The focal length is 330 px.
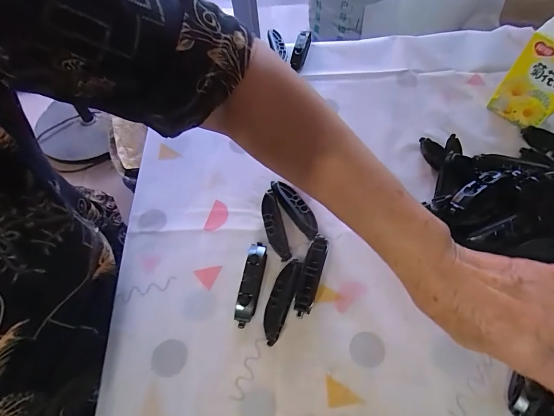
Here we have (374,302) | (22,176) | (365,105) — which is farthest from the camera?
(365,105)

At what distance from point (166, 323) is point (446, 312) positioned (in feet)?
0.808

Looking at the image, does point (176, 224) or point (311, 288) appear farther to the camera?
point (176, 224)

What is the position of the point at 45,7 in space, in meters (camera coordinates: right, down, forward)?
(-0.119, -0.104, 0.179)

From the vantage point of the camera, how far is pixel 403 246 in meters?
0.246

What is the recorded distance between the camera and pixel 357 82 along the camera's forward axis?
448 mm

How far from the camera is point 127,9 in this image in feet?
0.646

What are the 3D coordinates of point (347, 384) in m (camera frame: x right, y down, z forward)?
(0.063, 0.156, 0.289)

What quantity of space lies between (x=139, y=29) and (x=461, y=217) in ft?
0.998

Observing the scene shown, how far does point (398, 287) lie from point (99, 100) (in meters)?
0.299

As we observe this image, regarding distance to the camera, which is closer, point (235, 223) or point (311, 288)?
point (311, 288)

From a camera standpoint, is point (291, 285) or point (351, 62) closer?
point (291, 285)

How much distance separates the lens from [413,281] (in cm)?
24.6

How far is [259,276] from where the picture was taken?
0.321 m

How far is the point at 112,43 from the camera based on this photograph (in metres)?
0.197

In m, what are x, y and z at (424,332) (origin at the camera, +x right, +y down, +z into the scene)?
(0.138, 0.116, 0.301)

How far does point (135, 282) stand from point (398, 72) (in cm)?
42.0

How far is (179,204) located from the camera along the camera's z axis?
0.382m

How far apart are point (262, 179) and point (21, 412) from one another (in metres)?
0.296

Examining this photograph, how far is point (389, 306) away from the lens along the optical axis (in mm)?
316

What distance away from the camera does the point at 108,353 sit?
12.36 inches

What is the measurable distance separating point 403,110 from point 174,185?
302 mm

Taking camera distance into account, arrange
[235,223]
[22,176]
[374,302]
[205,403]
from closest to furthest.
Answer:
[22,176], [205,403], [374,302], [235,223]
